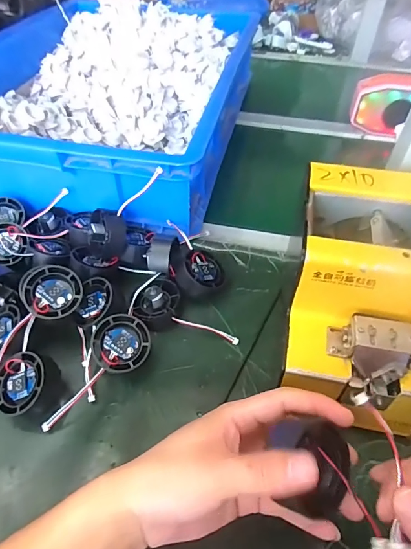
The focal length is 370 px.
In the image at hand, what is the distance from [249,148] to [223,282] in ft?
3.007

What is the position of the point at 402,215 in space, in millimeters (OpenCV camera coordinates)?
(166, -49, 316)

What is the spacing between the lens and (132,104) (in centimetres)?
61.5

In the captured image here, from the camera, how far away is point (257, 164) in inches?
48.79

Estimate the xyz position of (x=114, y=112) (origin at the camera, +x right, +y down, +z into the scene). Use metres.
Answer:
(-0.151, -0.267, 0.620)

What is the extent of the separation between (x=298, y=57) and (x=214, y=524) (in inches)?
40.47

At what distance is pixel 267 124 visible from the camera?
72.7cm

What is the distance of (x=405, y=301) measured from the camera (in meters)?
0.275

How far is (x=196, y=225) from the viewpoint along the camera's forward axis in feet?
1.592

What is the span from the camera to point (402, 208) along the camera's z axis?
1.023 feet

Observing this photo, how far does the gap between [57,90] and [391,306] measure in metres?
0.647

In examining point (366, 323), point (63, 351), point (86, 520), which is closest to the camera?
point (86, 520)

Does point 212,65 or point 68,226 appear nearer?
point 68,226

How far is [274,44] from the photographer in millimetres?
963

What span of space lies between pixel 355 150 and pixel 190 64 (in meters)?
0.338

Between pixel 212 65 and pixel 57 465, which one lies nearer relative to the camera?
pixel 57 465

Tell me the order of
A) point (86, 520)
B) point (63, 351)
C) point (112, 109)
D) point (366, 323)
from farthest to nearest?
point (112, 109)
point (63, 351)
point (366, 323)
point (86, 520)

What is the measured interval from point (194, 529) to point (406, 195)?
29.6cm

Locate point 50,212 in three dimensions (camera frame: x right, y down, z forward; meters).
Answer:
(-0.194, -0.078, 0.469)

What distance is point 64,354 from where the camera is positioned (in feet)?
1.198

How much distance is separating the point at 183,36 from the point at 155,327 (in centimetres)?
53.2

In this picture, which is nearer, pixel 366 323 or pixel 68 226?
pixel 366 323

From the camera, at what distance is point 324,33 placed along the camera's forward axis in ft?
3.245
